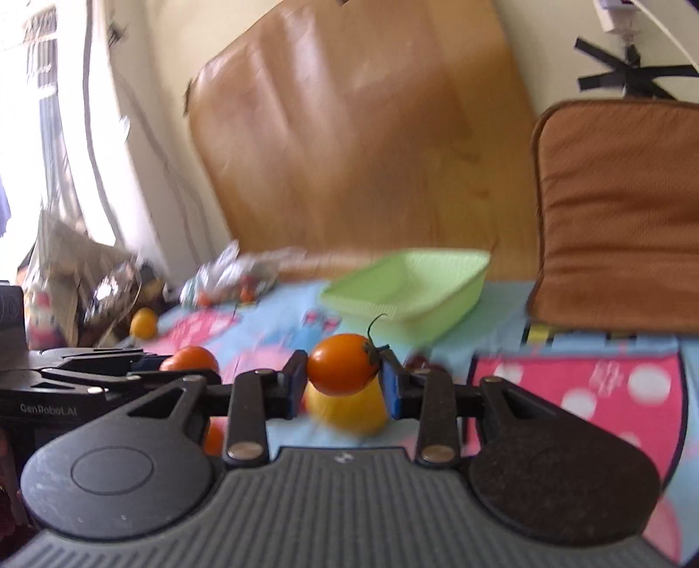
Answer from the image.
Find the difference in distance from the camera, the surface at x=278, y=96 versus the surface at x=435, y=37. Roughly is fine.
209 mm
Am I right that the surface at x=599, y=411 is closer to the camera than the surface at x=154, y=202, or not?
yep
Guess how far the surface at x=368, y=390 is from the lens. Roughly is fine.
216 mm
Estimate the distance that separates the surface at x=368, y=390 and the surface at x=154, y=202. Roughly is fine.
878 mm
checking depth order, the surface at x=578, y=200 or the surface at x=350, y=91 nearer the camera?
the surface at x=578, y=200
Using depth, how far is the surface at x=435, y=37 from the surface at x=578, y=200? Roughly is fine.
280 mm
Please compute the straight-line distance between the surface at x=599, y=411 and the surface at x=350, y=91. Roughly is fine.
507 mm
